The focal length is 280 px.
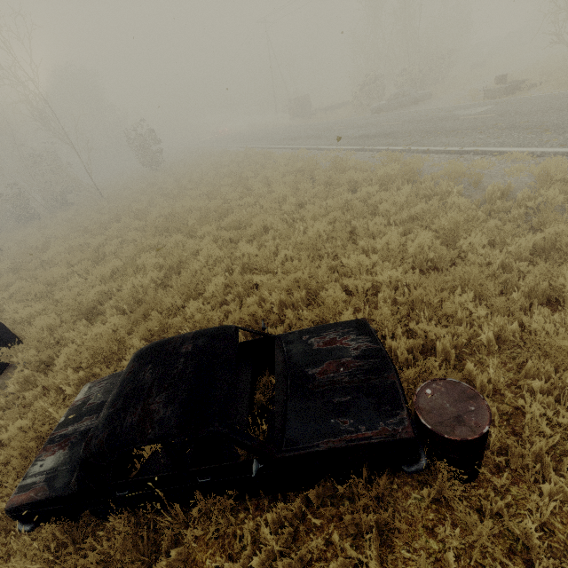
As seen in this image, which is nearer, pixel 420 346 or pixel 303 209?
pixel 420 346

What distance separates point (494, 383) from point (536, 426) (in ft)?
1.84

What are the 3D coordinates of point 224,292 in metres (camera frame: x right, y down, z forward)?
(-1.32, 0.19, 6.35)

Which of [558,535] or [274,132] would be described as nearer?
[558,535]

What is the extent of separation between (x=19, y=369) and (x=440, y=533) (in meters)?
7.63

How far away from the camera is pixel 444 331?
3.72 metres

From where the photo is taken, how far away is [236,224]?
9461 millimetres

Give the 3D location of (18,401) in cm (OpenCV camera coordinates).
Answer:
(-513, 227, 548)

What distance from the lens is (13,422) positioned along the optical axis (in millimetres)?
4824

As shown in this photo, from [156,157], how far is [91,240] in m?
20.5

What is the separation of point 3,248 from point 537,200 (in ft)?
80.2

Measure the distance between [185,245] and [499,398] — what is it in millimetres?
8843

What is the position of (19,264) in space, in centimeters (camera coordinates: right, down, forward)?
(-1196, -86, 1287)

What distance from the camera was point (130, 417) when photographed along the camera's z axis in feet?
8.66

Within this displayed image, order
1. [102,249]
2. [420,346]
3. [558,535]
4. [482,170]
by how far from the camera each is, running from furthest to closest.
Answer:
1. [102,249]
2. [482,170]
3. [420,346]
4. [558,535]

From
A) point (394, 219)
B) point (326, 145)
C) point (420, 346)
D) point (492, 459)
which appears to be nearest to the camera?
point (492, 459)

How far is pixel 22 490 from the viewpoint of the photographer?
119 inches

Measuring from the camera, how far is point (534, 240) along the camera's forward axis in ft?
16.5

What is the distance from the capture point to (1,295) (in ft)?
31.7

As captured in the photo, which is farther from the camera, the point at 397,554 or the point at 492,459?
the point at 492,459
